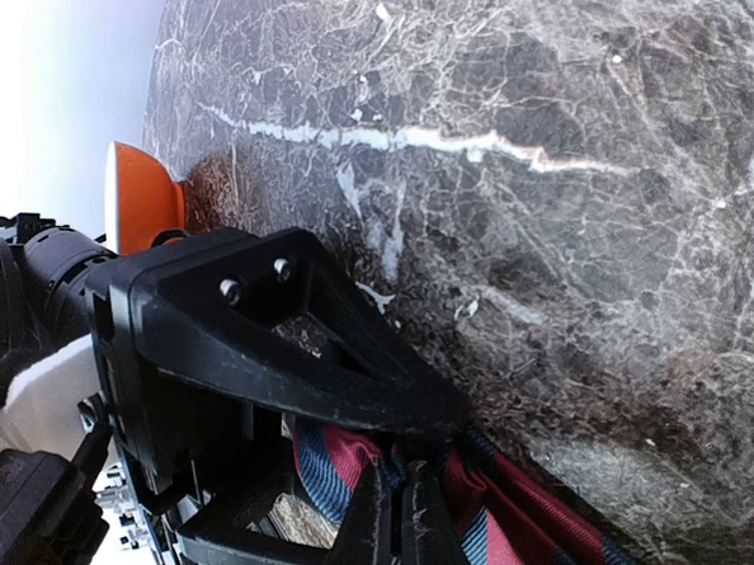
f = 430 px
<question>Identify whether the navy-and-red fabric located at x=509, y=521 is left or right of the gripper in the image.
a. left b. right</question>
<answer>b</answer>
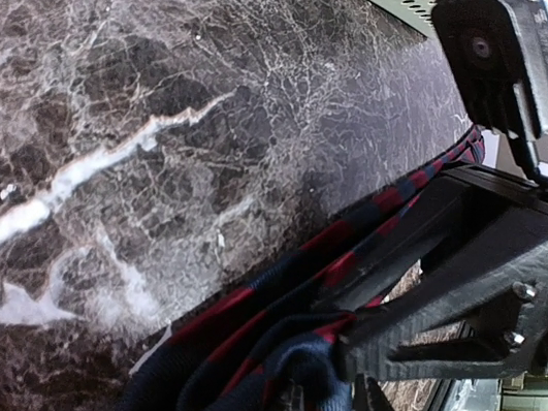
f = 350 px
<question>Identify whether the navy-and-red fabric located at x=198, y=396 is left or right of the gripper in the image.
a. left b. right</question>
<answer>a</answer>
